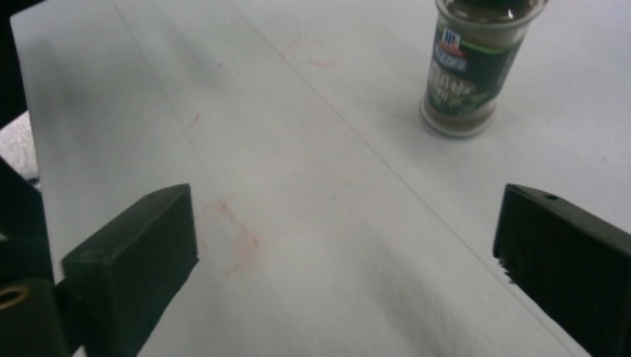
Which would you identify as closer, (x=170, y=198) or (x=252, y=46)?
(x=170, y=198)

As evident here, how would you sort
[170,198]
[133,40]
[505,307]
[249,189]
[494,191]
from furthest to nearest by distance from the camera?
[133,40], [249,189], [494,191], [505,307], [170,198]

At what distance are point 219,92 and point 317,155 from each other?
9.9 cm

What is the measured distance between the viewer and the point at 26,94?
0.28m

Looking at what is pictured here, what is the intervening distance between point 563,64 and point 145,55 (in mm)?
317

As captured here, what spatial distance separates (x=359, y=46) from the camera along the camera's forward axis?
241 millimetres

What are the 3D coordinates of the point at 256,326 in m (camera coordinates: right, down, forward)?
(-0.029, 0.073, 0.158)

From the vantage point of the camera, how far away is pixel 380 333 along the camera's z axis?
0.481 feet

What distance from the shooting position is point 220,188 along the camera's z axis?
0.20m

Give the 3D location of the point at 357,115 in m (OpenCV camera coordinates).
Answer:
(0.028, -0.041, 0.210)

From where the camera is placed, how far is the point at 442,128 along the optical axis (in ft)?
0.61

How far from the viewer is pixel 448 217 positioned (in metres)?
0.17

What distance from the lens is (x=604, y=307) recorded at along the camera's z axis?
2.51 inches

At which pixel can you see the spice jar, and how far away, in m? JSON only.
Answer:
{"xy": [469, 70], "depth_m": 0.145}

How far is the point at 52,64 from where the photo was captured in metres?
0.30

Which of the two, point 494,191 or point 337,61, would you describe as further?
point 337,61

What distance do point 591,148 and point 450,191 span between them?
0.08 m
